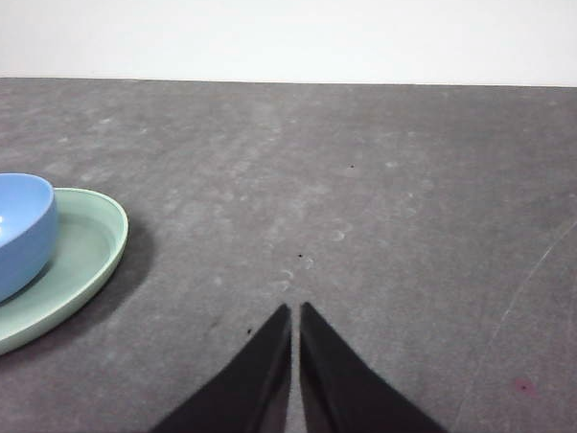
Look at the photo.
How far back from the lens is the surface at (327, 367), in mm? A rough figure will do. I'd say 86 mm.
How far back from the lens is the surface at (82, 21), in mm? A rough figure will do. I'd say 767 mm.
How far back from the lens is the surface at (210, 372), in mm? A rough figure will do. I'd say 253 mm.
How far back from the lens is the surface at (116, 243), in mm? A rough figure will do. I'd say 342 mm.
